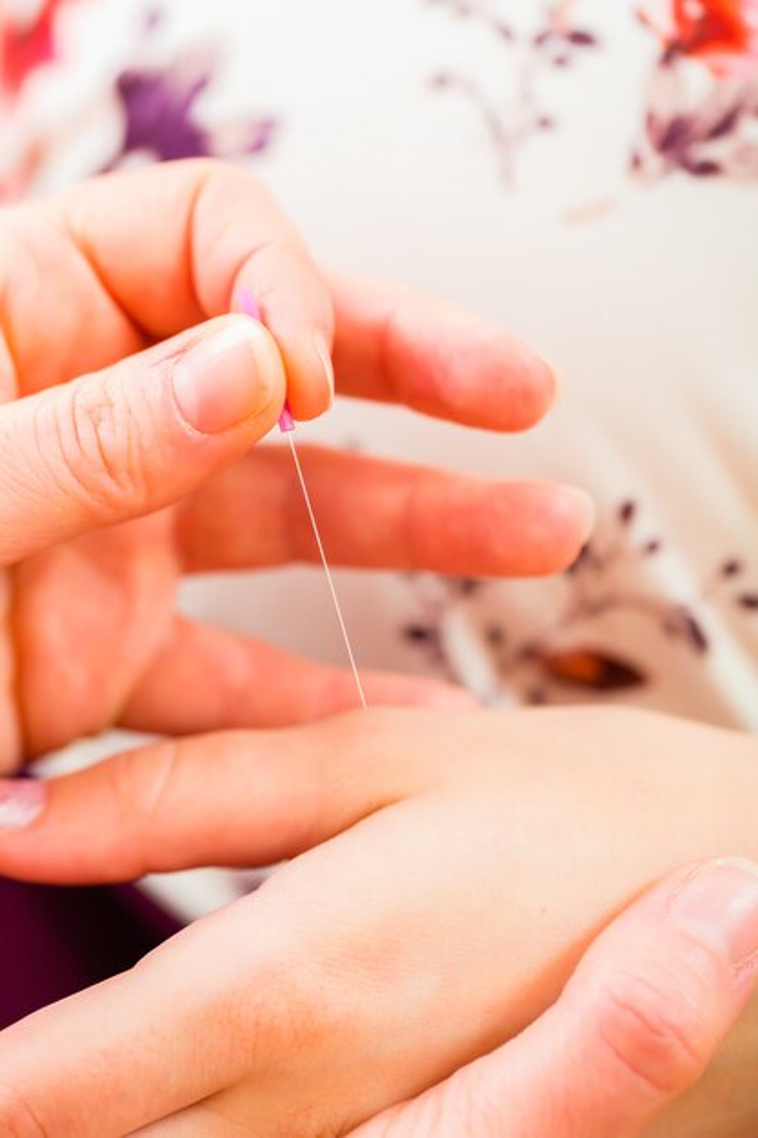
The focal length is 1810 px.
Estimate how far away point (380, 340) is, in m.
0.24
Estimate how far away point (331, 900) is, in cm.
20.4
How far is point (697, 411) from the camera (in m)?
0.24
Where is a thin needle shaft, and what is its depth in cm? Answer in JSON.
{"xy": [328, 573], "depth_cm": 23.8}
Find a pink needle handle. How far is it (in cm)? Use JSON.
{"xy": [255, 313], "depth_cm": 21.1}
